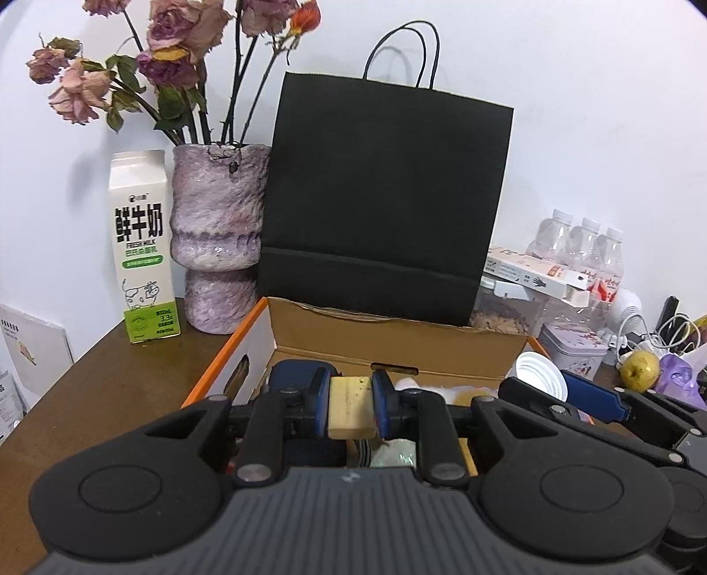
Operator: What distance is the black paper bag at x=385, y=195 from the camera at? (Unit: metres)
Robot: about 0.331 metres
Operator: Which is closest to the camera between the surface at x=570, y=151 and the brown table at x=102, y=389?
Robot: the brown table at x=102, y=389
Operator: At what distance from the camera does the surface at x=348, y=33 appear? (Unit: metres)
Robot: about 0.346 metres
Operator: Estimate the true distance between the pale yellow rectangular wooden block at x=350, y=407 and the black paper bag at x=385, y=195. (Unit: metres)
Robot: about 0.255 metres
